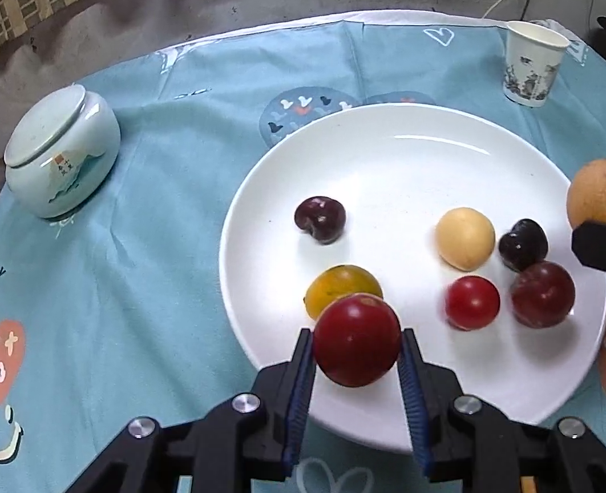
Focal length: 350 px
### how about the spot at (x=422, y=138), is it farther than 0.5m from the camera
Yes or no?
No.

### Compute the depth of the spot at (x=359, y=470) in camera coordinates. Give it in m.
0.162m.

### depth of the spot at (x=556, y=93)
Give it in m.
0.306m.

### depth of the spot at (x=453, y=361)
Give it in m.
0.181m.

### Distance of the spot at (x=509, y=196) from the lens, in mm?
235mm.

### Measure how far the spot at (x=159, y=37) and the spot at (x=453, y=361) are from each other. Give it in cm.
102.5cm.

